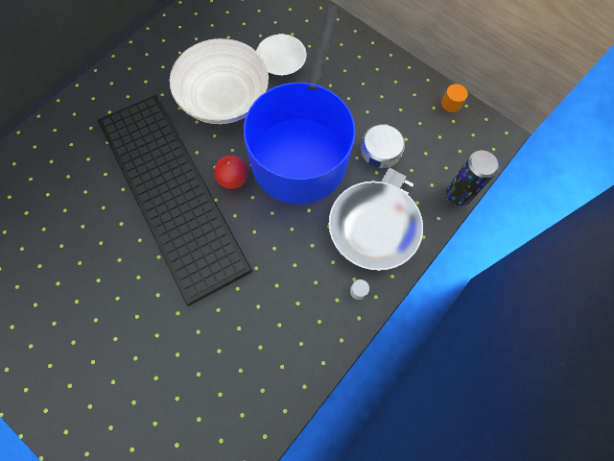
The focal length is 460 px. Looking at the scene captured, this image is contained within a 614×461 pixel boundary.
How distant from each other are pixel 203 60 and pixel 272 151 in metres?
0.254

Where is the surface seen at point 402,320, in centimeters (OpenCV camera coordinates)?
(34.1, 32.0, 163.9)

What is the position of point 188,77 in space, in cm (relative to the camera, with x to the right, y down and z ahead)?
(-24.8, -32.1, 96.3)

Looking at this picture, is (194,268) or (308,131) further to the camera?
(308,131)

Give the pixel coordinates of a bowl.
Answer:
(218, 80)

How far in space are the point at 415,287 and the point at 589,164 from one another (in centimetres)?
91.4

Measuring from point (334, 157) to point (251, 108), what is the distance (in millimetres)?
197

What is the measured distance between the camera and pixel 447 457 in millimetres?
697

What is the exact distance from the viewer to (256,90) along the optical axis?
96.2 centimetres

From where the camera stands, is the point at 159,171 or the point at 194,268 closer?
the point at 194,268

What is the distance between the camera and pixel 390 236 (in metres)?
0.874

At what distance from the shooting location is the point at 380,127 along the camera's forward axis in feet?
3.013

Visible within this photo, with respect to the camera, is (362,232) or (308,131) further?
(308,131)

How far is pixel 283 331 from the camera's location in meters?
0.814

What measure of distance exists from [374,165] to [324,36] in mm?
262

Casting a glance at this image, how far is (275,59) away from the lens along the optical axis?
3.300 feet

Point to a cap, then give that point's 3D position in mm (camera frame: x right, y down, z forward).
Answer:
[359,289], at (93, 104, 812)

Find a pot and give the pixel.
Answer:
(300, 133)

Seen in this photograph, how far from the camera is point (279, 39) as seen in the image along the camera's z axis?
1012 mm

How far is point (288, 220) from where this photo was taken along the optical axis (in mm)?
884
